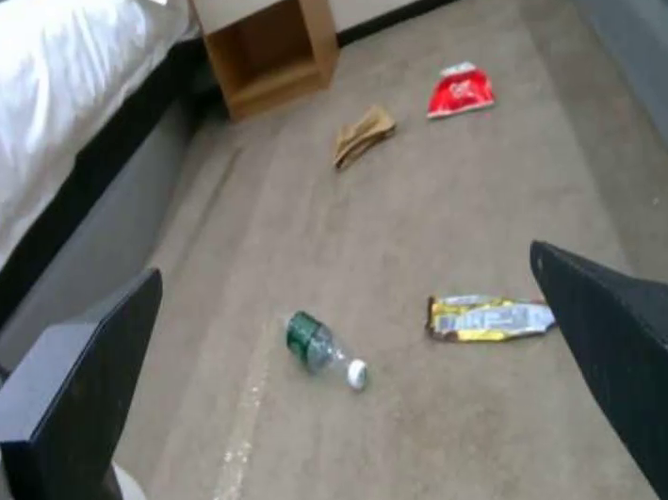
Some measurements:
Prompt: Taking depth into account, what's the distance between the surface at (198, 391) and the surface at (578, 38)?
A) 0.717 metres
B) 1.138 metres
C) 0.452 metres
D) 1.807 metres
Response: B

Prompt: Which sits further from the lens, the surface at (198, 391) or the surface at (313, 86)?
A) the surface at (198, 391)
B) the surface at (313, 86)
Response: B

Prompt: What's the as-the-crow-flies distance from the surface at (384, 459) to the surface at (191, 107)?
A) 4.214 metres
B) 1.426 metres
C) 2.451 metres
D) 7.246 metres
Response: B

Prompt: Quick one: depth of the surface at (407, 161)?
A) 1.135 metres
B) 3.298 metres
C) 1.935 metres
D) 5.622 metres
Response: A

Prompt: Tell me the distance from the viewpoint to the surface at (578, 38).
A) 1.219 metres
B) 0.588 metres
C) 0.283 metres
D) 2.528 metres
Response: A

